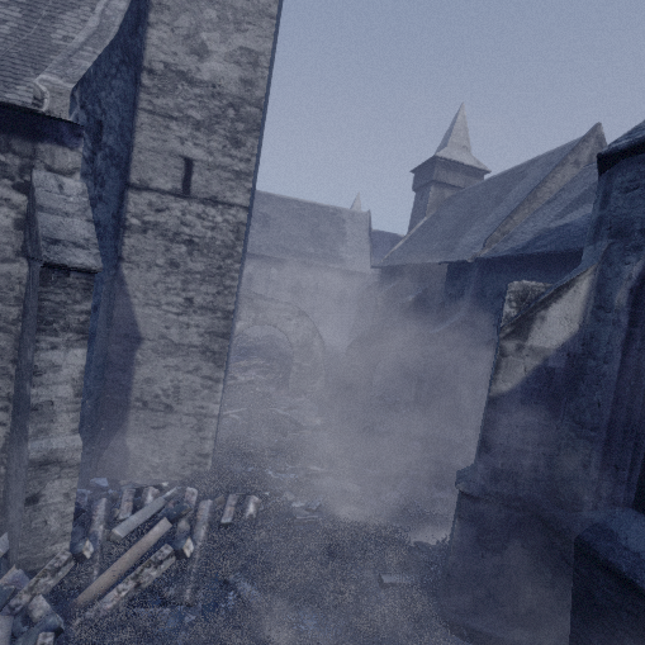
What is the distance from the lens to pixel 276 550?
7058 mm

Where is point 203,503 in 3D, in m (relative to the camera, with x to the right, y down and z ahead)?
(-2.28, 3.48, 7.85)

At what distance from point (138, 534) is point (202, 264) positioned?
542 cm

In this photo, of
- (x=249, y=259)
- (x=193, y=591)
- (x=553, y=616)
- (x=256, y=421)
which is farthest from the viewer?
(x=249, y=259)

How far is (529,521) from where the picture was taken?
5939mm

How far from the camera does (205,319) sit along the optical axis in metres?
9.38

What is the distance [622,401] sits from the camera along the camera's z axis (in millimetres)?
5219

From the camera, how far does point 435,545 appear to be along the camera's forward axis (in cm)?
836

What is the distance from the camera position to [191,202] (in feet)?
29.6

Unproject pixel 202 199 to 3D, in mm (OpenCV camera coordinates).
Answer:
(-2649, -2712, 9061)

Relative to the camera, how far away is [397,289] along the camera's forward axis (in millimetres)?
24926

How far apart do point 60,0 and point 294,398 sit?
46.8ft

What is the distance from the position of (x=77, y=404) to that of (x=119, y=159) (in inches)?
193

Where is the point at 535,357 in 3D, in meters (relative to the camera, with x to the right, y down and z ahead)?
(3.16, 0.53, 5.92)

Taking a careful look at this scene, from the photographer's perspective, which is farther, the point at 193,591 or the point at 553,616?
the point at 193,591

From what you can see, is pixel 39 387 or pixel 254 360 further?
pixel 254 360

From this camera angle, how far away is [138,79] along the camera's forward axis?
8490 mm

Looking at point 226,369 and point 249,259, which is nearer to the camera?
point 226,369

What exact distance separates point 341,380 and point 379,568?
1051 centimetres

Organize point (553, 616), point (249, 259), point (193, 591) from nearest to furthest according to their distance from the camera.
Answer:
point (553, 616), point (193, 591), point (249, 259)

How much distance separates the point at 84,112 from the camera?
6.33 meters

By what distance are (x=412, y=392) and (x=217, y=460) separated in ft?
40.3

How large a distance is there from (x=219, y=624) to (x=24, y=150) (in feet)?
24.4
